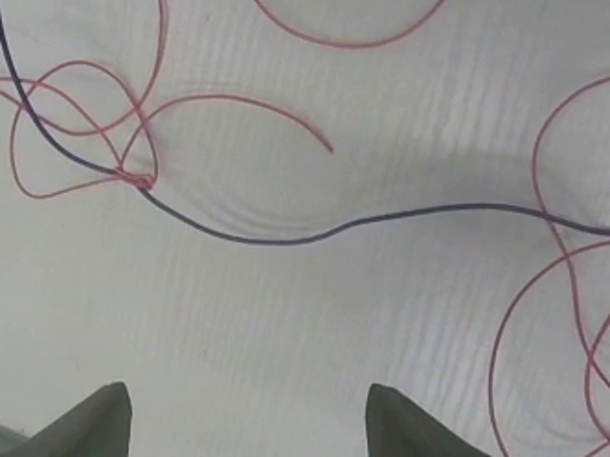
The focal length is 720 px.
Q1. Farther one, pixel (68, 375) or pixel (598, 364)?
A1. pixel (68, 375)

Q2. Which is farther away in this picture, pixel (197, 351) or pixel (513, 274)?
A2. pixel (197, 351)

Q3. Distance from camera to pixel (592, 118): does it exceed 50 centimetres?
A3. no

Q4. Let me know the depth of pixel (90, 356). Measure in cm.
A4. 30

